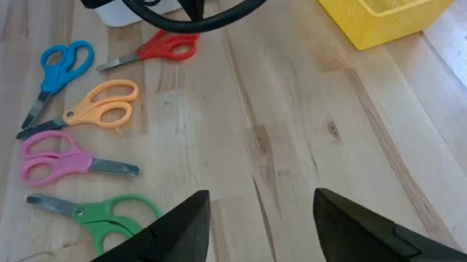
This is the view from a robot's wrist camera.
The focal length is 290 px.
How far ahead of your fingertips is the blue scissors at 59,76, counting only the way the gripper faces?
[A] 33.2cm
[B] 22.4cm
B
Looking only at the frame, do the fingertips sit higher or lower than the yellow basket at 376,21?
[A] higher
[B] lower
B
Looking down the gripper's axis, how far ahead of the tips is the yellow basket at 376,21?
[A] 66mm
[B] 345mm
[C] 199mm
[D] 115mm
C
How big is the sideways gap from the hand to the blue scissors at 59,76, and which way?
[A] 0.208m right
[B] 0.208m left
B
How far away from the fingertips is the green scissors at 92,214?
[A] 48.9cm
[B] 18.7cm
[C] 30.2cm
B
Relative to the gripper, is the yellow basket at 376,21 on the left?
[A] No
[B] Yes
A
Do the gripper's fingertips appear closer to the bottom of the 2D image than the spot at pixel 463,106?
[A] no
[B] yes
B
